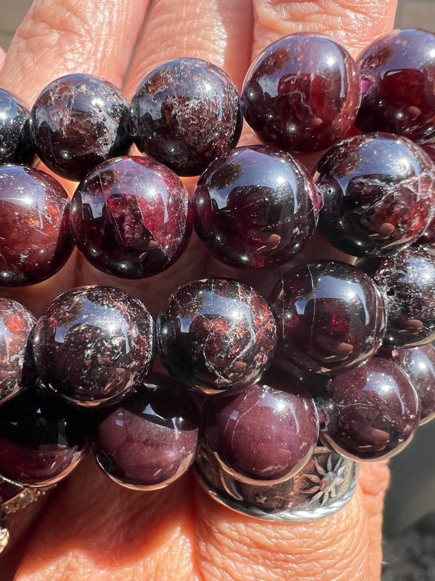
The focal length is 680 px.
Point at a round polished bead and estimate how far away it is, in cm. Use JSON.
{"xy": [255, 208], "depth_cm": 7.4}
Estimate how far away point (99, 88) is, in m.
0.081
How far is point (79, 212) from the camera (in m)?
0.076
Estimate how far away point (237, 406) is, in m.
0.082
